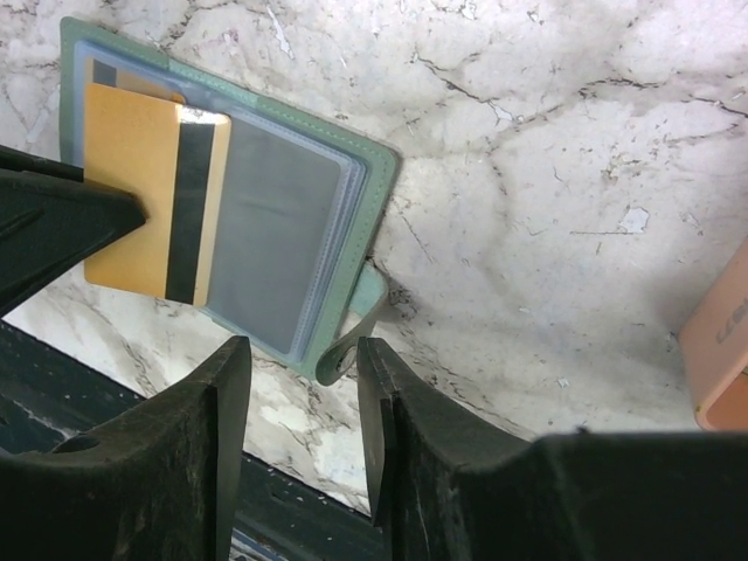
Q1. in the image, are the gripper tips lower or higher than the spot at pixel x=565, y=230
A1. Lower

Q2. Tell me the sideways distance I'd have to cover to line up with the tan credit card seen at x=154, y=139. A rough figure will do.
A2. Left by 6cm

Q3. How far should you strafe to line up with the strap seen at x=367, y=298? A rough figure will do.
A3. Right by 2cm

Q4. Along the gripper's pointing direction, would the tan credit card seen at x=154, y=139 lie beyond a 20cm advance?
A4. No

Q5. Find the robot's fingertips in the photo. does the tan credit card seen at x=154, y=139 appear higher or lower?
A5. Higher

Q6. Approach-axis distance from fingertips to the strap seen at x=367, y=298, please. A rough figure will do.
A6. 4cm

